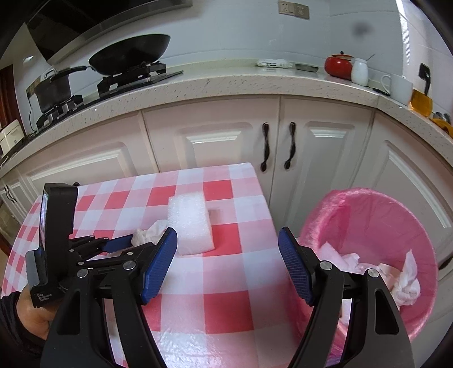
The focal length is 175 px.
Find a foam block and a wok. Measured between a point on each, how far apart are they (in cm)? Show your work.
Foam block: at (190, 227), depth ≈ 20.2 cm
Wok: at (130, 54), depth ≈ 35.2 cm
Gap in the image plane ≈ 51.6 cm
Depth gap = 35.2 - 20.2 = 15.0 cm
Straight-line distance = √(gap in the image plane² + depth gap²) = √(51.6² + 15.0²) = 53.7 cm
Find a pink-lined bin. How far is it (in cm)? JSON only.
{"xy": [368, 215], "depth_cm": 22.3}
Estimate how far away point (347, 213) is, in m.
0.222
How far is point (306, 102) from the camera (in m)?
0.322
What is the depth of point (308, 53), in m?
0.648
